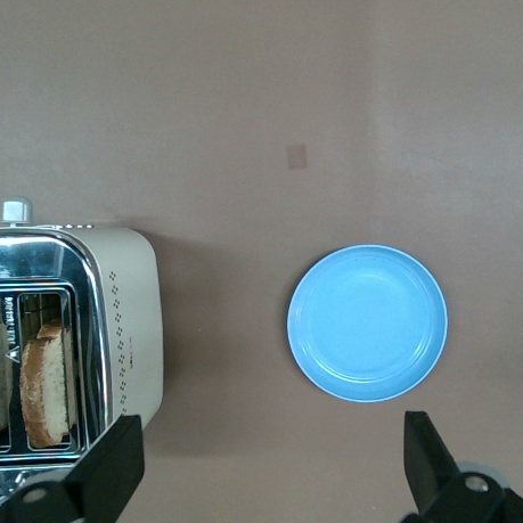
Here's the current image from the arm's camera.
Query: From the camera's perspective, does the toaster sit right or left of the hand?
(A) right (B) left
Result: B
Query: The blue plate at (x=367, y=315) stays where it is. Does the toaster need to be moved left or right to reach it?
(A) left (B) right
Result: B
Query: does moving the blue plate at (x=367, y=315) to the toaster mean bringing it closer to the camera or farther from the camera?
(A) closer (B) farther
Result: A
